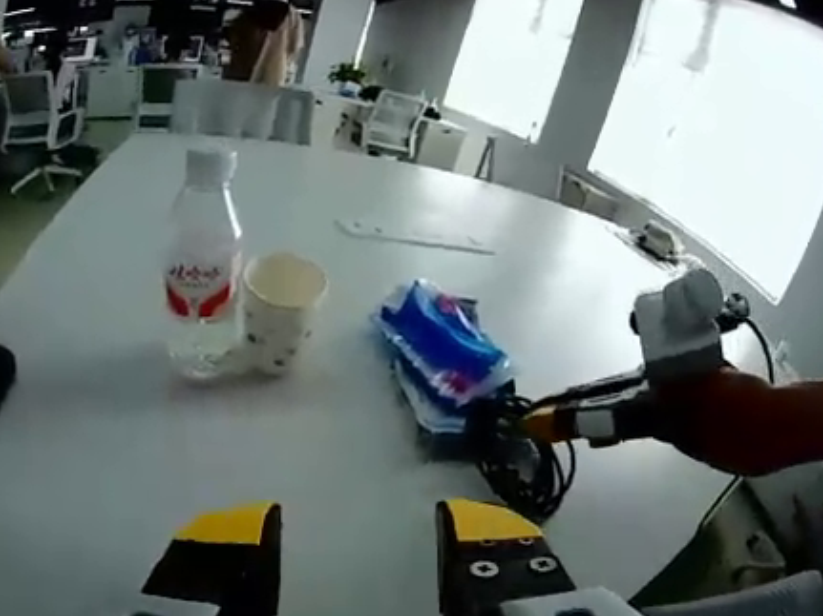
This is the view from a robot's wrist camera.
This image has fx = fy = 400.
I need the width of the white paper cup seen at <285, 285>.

5.1 centimeters

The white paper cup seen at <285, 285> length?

9.7 centimeters

